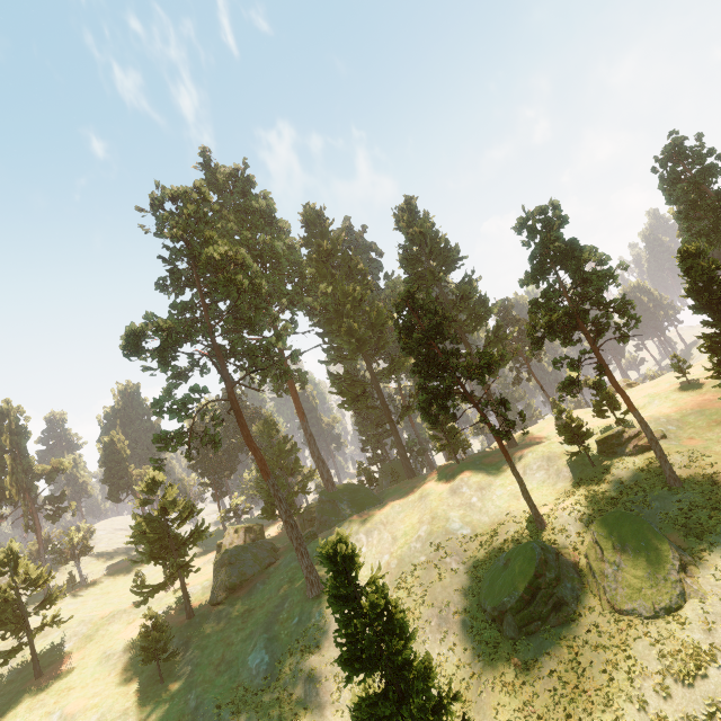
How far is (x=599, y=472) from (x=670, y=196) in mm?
29018

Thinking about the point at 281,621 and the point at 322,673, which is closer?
the point at 322,673

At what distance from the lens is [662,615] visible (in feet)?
65.9

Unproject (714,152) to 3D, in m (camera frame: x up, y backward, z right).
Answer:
(20.31, -35.22, 34.61)

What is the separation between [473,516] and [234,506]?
4577cm

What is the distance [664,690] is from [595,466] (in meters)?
18.0

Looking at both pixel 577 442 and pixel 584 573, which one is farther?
pixel 577 442

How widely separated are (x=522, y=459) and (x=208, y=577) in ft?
143

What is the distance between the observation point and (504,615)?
81.7 ft

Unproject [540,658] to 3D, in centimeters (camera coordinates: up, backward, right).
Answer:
(-1878, -2272, 1132)

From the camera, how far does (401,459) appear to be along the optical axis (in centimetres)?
5600

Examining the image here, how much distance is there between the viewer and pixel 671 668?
18172mm

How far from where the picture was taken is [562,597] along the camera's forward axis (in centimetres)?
2388

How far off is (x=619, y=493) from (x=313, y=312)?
152 ft

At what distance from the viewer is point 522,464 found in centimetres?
4031

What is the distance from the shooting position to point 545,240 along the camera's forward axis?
29359 mm

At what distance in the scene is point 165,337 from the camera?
3453cm

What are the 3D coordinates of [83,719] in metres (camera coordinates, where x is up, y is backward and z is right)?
(-29.78, -29.92, -22.96)

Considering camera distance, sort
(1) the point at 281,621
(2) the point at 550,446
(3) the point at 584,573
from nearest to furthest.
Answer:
1. (3) the point at 584,573
2. (1) the point at 281,621
3. (2) the point at 550,446

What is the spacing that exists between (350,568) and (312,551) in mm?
28535

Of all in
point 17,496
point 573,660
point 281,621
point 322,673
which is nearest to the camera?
point 573,660

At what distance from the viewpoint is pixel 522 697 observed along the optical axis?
21.5 metres

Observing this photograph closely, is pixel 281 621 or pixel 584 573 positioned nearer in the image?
pixel 584 573
